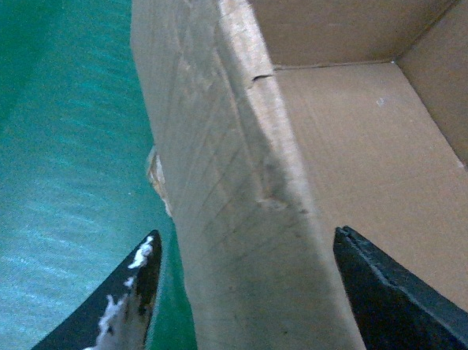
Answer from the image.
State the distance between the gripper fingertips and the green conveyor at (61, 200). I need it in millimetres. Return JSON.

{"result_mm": 188}

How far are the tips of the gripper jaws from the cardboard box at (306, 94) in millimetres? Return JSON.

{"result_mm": 258}

